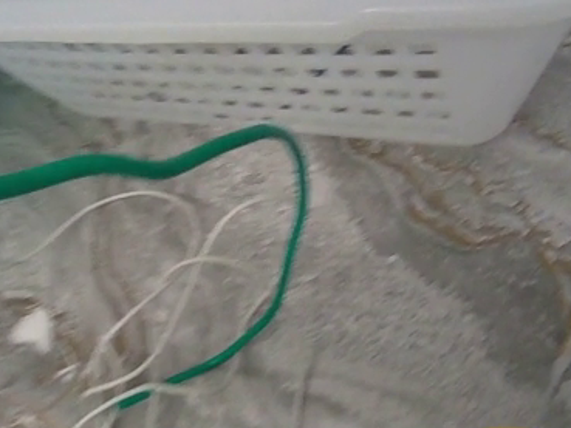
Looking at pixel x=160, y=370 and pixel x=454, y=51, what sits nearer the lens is pixel x=454, y=51.
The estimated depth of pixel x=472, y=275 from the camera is 203 millimetres.
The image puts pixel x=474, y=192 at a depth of 218 millimetres.
